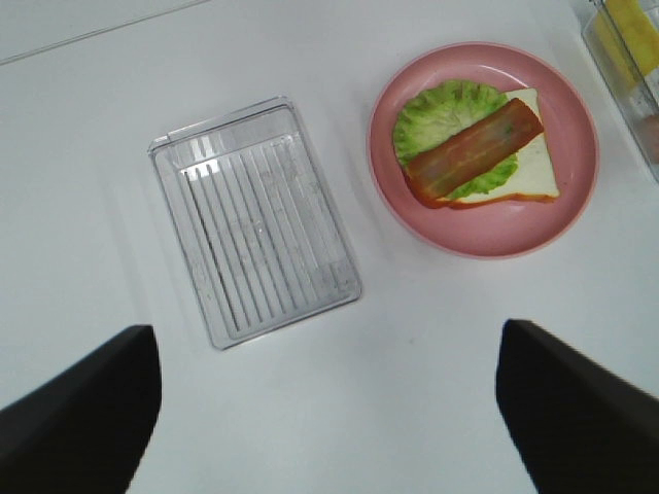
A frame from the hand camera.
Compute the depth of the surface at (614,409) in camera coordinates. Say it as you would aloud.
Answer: eight centimetres
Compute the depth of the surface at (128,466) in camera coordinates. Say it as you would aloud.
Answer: ten centimetres
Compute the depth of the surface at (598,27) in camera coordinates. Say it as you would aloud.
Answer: forty-nine centimetres
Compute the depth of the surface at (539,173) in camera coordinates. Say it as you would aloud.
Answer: forty-six centimetres
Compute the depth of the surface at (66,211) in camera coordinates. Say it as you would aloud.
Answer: forty-eight centimetres
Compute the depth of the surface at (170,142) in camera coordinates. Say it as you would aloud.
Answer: fifty centimetres
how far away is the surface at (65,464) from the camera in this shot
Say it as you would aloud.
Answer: eight centimetres
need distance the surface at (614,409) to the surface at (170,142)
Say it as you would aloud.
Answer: forty-seven centimetres
